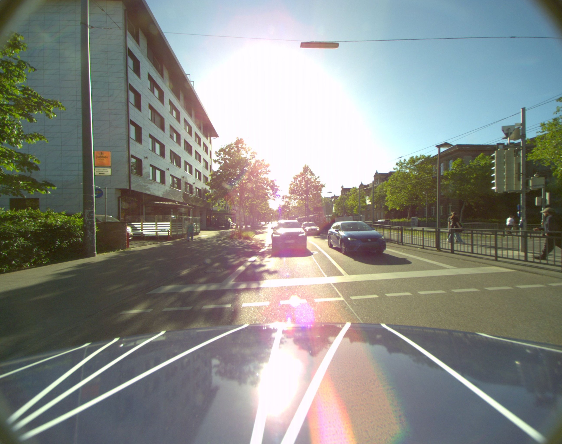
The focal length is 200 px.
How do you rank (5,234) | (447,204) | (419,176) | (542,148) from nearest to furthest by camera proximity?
(5,234)
(542,148)
(419,176)
(447,204)

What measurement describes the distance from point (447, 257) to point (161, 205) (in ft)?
79.0

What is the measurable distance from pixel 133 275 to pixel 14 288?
2.46m

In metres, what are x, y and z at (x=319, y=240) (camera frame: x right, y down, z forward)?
(3.10, 1.40, 16.48)

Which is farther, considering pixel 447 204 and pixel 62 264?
pixel 447 204

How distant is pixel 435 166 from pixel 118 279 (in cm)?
5014

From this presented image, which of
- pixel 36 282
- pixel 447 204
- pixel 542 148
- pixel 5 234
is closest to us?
pixel 36 282

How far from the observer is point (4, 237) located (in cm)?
634

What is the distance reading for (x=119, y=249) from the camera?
10762 mm

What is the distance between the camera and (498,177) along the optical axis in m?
7.62

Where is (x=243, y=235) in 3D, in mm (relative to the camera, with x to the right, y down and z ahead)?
(-3922, 1121, 20123)

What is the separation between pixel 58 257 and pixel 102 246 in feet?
8.15

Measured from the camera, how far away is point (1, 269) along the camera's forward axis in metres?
6.24

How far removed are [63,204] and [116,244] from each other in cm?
1031

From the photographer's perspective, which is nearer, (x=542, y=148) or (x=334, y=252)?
(x=334, y=252)

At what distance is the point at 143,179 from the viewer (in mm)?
18476

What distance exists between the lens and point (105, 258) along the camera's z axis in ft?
30.3

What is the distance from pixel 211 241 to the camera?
1656 centimetres

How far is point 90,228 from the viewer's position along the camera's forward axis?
868cm

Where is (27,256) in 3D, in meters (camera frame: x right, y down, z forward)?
(-8.92, 1.13, 6.93)

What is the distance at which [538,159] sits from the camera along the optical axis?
62.9 feet

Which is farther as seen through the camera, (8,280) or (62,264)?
(62,264)

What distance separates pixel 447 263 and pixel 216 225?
1554 inches
